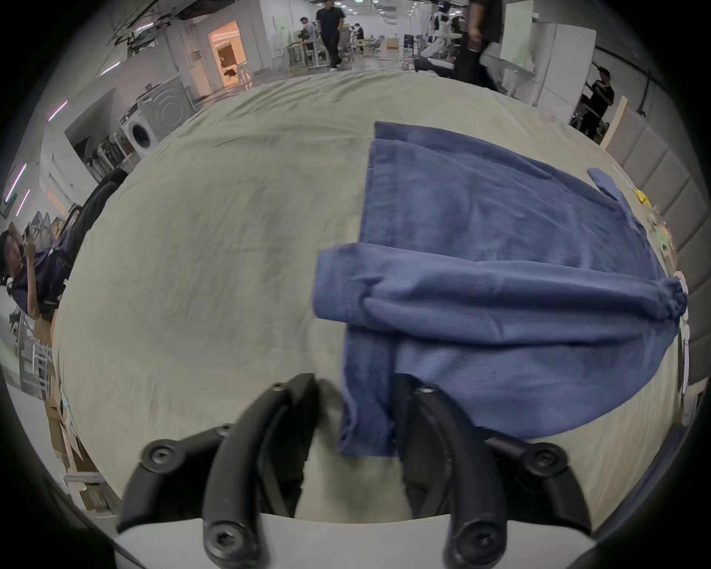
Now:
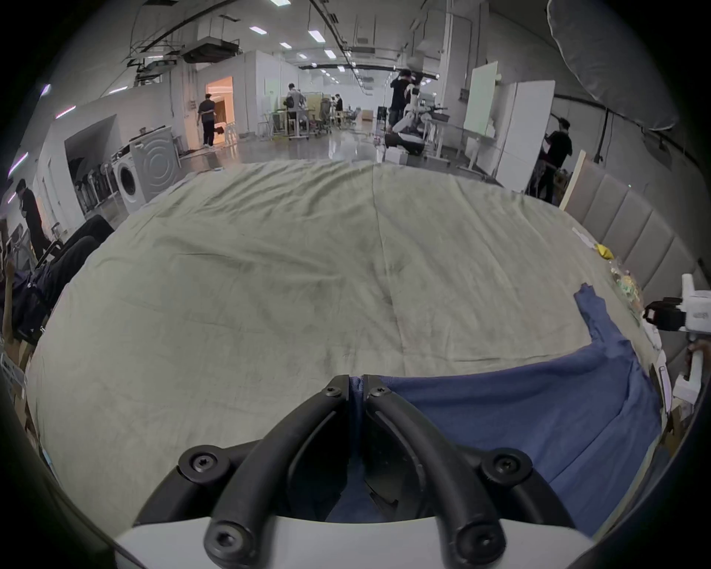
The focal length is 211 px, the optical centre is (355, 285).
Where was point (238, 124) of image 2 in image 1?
[251, 63]
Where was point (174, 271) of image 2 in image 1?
[197, 163]
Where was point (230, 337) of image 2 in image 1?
[253, 189]
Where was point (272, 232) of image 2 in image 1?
[300, 115]
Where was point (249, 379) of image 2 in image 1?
[269, 219]
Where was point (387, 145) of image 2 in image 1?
[416, 69]
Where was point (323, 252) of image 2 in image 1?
[354, 121]
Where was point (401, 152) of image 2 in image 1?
[433, 76]
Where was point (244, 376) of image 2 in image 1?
[264, 217]
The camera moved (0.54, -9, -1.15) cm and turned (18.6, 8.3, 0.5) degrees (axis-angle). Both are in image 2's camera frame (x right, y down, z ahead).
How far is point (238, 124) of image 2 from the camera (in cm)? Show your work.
In image 1: (251, 63)
Lens distortion: too large to triangulate
Depth by eye ≈ 451.9 cm
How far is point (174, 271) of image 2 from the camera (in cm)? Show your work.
In image 1: (197, 163)
Lens distortion: too large to triangulate
Depth by eye ≈ 25.7 cm
